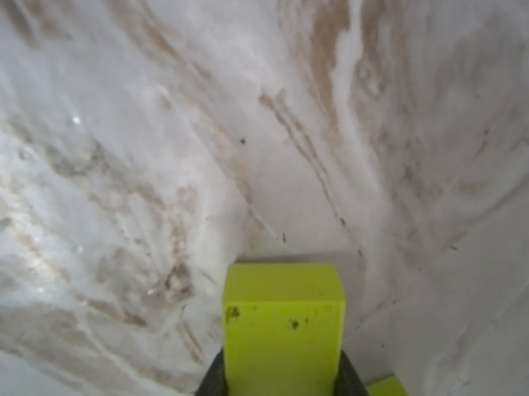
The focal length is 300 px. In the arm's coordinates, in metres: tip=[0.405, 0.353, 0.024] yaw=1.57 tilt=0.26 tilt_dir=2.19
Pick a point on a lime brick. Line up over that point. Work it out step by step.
Lime brick: at (284, 339)
Going straight down, the gripper lands at: (283, 367)
Error right in the image ≈ -0.003 m
Error up in the image ≈ 0.023 m
Image right, in the arm's axes = (cos(yaw), sin(yaw)) = (cos(1.57), sin(1.57)) = (0.001, 1.000)
Image up, in the arm's axes = (-sin(yaw), cos(yaw)) = (-1.000, 0.001)
Move = error right × image right + error up × image up = -0.003 × (0.001, 1.000) + 0.023 × (-1.000, 0.001) = (-0.023, -0.003) m
Target = tip + move = (0.405, 0.353) + (-0.023, -0.003) = (0.382, 0.350) m
Distance to move = √((-0.023)² + (-0.003)²) = 0.023 m
Lined up before the move (within 0.02 m)? 0.023 ≥ 0.02, so no
